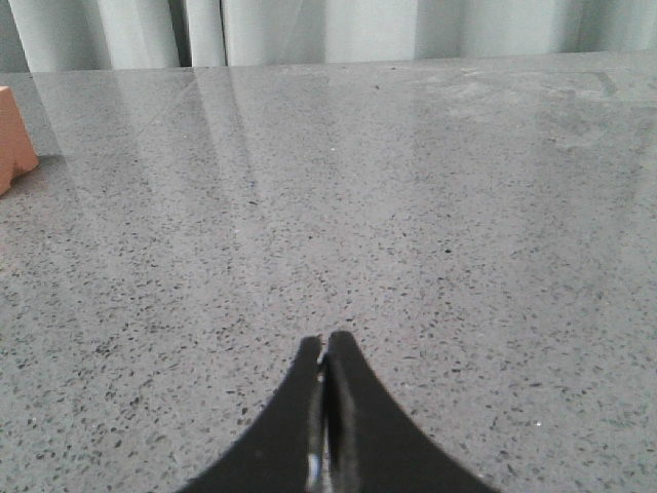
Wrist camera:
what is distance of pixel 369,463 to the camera Pixel 369,463 sits about 0.066 meters away.
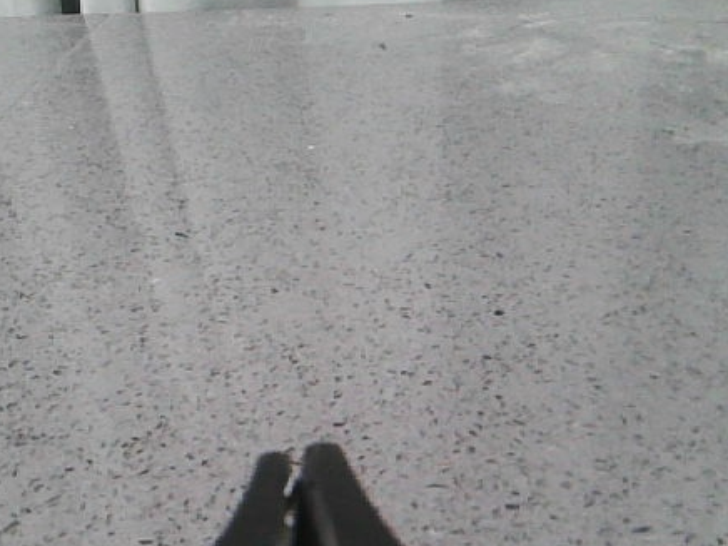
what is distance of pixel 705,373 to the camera Pixel 705,373 sits about 0.244 meters away.
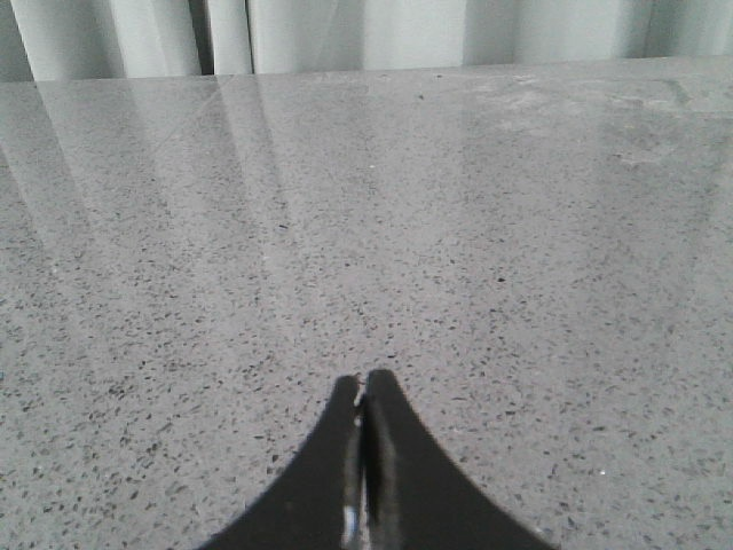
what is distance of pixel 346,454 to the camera Pixel 346,454 sits about 0.082 meters away.
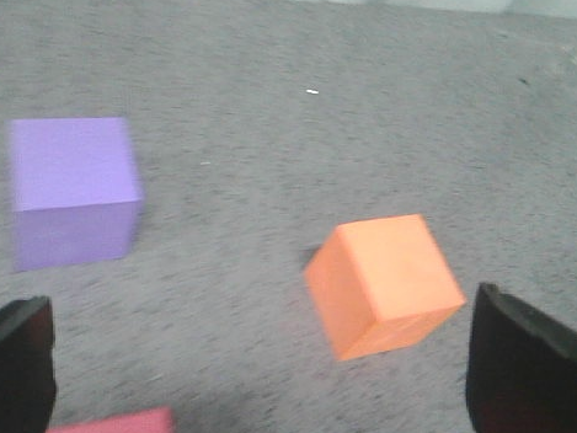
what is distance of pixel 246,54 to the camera Pixel 246,54 sits about 0.513 meters away.
